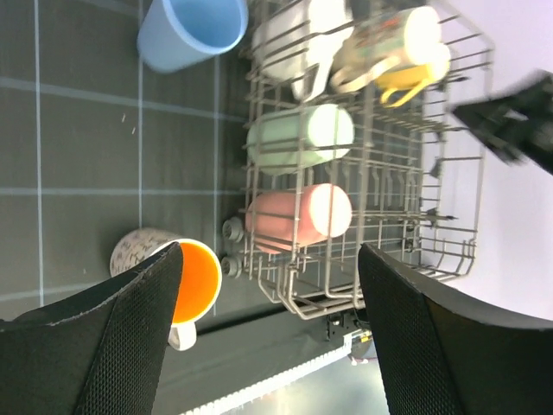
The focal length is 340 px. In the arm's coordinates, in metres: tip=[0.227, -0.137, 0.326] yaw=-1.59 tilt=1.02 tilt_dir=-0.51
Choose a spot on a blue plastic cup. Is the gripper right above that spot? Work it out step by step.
Blue plastic cup: pixel (171, 47)
Spot straight below the gripper: (106, 217)
Offset right in the picture ≈ 0.044 m
Offset up in the picture ≈ 0.179 m
Picture right, in the arm's axes = (cos(yaw), sin(yaw)) = (cos(-1.59), sin(-1.59)) = (-0.019, -1.000)
Picture up, in the arm's axes = (-sin(yaw), cos(yaw)) = (1.000, -0.019)
Move = offset right · picture right + offset up · picture up = 0.044 · (-0.019, -1.000) + 0.179 · (1.000, -0.019) = (0.178, -0.047) m
Target = tip + move = (0.227, -0.137) + (0.178, -0.047) = (0.405, -0.184) m
Length of the move = √(0.178² + (-0.047)²) = 0.184 m
Lined up (within 0.02 m)? 0.184 ≥ 0.02, so no
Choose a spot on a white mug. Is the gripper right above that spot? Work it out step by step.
White mug: pixel (325, 15)
Spot straight below the gripper: (106, 217)
Offset right in the picture ≈ 0.191 m
Offset up in the picture ≈ 0.230 m
Picture right, in the arm's axes = (cos(yaw), sin(yaw)) = (cos(-1.59), sin(-1.59)) = (-0.019, -1.000)
Picture up, in the arm's axes = (-sin(yaw), cos(yaw)) = (1.000, -0.019)
Move = offset right · picture right + offset up · picture up = 0.191 · (-0.019, -1.000) + 0.230 · (1.000, -0.019) = (0.226, -0.195) m
Target = tip + move = (0.227, -0.137) + (0.226, -0.195) = (0.453, -0.332) m
Length of the move = √(0.226² + (-0.195)²) = 0.298 m
Lined up (within 0.02 m)? 0.298 ≥ 0.02, so no
